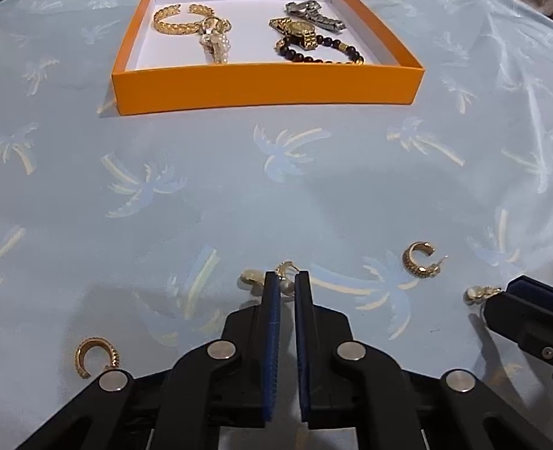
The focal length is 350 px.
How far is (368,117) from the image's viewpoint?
22.0cm

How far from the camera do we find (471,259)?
16.0 centimetres

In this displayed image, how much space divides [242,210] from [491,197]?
149 mm

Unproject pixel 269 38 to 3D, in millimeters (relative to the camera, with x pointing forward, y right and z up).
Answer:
(276, -7, 161)

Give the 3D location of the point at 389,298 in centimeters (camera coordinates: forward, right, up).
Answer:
(14.5, 4.8, -3.2)

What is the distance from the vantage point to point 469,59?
0.992 ft

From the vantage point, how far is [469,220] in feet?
0.574

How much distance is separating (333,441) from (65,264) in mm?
133

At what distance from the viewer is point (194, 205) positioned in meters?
0.165

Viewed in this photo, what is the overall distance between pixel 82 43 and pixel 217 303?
0.276 metres

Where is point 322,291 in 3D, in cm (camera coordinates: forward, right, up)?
(14.5, 1.9, -2.8)

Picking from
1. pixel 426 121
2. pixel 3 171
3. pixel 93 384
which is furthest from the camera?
pixel 426 121

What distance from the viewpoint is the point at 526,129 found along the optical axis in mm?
237

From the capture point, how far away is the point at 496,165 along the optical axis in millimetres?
206

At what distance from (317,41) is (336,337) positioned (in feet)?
0.869

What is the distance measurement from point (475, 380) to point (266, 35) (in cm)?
29.8

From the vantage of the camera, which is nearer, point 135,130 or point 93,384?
point 93,384

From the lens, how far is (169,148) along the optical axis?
0.614 feet

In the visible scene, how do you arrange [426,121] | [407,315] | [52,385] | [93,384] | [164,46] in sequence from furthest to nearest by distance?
[164,46] > [426,121] > [407,315] > [52,385] > [93,384]

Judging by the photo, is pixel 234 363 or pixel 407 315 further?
pixel 407 315

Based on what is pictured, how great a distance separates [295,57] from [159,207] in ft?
0.540

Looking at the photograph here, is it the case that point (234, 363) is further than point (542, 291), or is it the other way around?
point (542, 291)

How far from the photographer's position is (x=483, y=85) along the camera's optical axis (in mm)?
273
